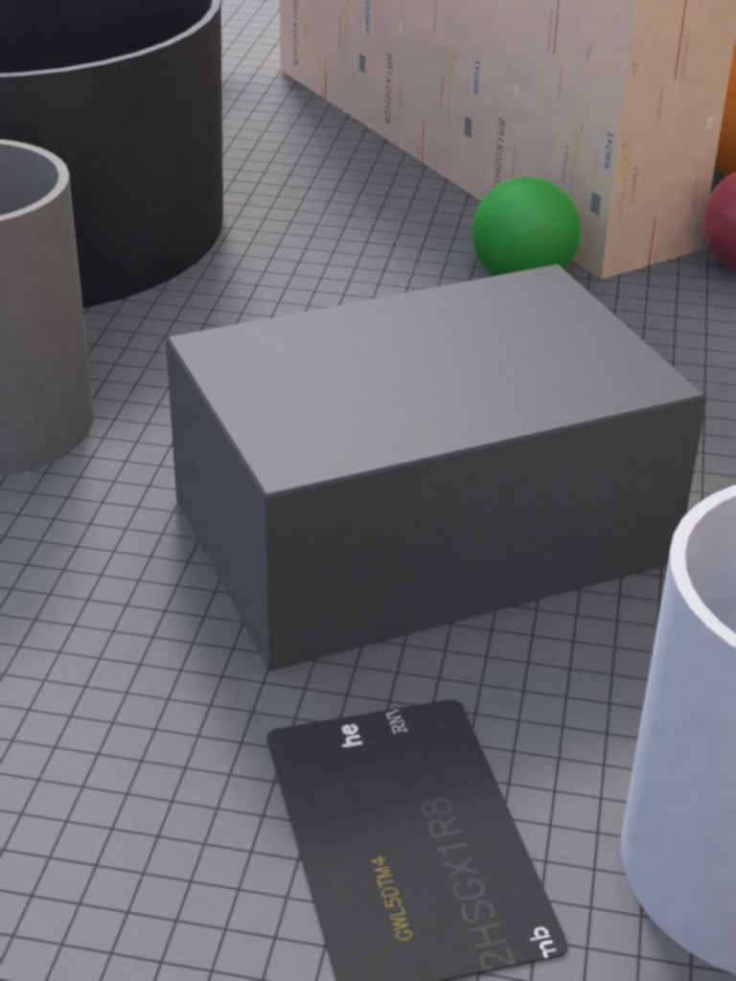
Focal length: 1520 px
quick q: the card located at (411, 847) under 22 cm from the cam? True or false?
false
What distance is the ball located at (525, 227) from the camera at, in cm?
Around 57.9 cm.
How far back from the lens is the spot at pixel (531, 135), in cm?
Approximately 62.6 cm.
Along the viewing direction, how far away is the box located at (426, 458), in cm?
The box located at (426, 458) sits about 40.1 cm away.
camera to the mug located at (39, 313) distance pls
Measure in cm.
47.2 cm, roughly.
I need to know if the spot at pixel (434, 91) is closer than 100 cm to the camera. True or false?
true
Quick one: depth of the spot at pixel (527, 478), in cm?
It's 41.9 cm away.
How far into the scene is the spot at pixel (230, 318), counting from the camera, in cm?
58.3 cm, roughly.
